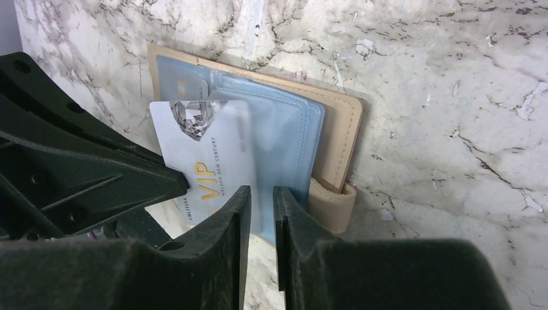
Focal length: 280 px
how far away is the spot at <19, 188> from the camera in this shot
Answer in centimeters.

About 14.7 cm

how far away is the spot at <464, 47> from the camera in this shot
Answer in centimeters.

About 9.4 cm

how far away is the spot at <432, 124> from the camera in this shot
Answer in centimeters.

About 10.6 cm

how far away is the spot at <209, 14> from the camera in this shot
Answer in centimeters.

About 16.8 cm

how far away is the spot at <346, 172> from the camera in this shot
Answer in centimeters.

About 13.0 cm

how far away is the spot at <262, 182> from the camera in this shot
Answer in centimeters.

About 15.5 cm

